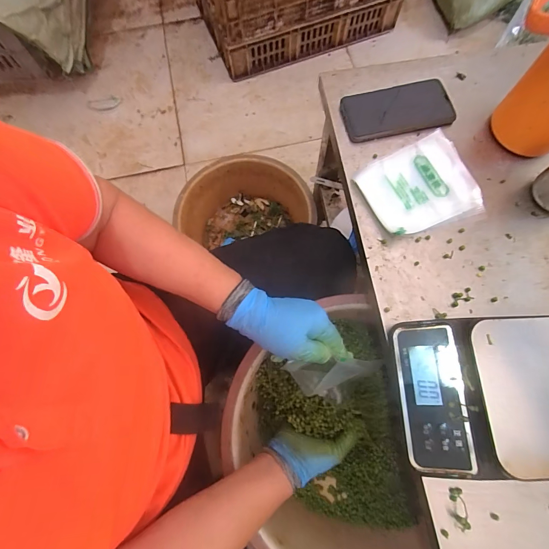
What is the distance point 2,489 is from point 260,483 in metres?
0.274

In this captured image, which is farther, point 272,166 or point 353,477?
point 272,166

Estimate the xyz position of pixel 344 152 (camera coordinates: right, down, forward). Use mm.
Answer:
(98, -171, 456)

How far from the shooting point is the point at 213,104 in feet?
3.537

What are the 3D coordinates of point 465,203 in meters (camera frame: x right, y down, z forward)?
(0.253, -0.095, 0.431)

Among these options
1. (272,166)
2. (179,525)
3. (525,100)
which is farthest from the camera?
(272,166)

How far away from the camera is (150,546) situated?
11.82 inches

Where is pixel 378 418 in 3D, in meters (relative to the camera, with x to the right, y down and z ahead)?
(0.141, 0.194, 0.438)

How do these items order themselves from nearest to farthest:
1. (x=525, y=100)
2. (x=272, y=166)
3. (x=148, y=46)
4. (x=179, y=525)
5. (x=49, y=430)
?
(x=49, y=430)
(x=179, y=525)
(x=525, y=100)
(x=272, y=166)
(x=148, y=46)

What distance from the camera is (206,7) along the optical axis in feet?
3.702

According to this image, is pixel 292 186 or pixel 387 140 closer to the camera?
pixel 387 140

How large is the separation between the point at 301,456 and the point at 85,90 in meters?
1.357

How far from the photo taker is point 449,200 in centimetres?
42.9

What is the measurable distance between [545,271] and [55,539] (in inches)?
21.01

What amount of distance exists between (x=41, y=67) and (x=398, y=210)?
4.501 ft

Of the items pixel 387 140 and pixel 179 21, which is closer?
pixel 387 140

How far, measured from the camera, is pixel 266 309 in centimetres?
35.1

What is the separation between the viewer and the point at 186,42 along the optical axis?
1.218 meters

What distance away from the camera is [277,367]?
0.455 m

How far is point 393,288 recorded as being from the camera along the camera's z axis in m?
0.398

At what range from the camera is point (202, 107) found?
109.6 cm

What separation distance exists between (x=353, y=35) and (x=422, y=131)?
922mm

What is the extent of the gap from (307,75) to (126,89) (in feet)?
2.081
